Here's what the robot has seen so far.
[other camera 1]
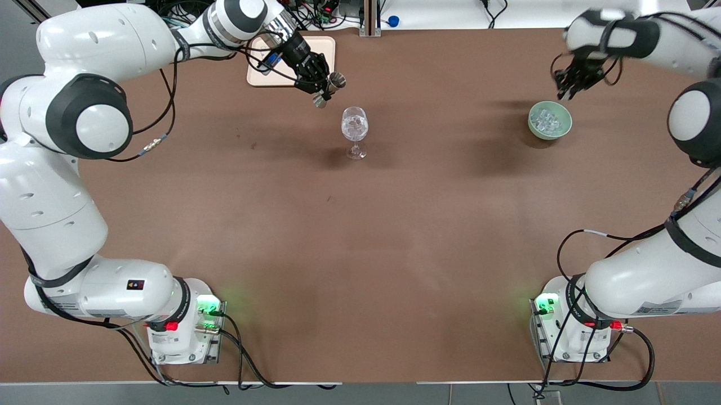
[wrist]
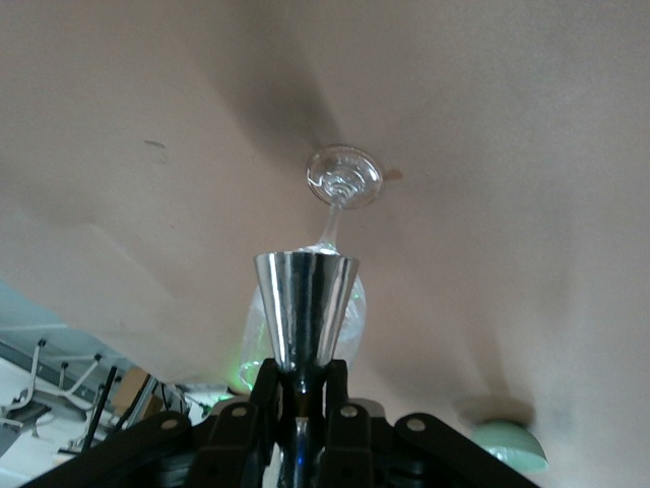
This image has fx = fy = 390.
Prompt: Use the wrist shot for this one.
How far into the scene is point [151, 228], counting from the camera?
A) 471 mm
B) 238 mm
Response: A

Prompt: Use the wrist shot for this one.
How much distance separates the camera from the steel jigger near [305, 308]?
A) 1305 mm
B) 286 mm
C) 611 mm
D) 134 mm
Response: D

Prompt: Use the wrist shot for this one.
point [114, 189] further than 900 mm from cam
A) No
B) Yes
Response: A

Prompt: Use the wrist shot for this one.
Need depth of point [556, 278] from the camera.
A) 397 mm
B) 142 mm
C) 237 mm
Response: A

